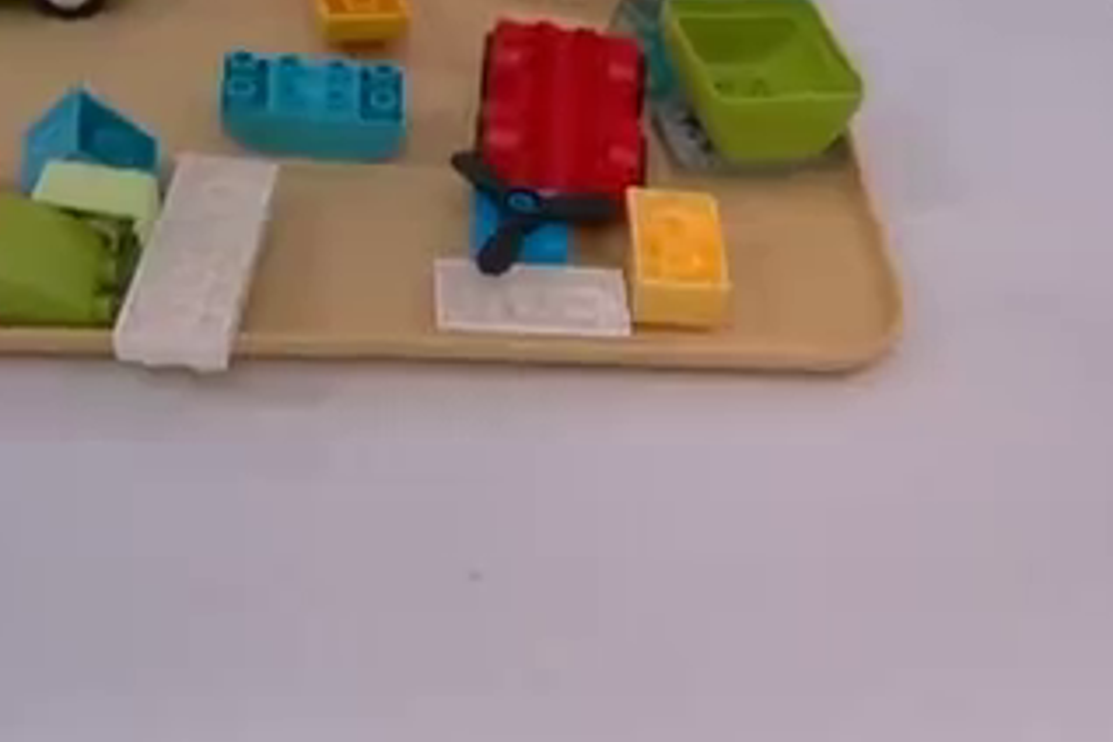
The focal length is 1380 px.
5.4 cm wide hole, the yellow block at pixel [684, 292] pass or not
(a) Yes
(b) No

(a)

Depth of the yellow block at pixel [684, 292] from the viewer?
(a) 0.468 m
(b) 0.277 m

(a)

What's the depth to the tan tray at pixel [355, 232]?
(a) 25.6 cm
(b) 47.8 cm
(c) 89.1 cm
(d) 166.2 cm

(b)

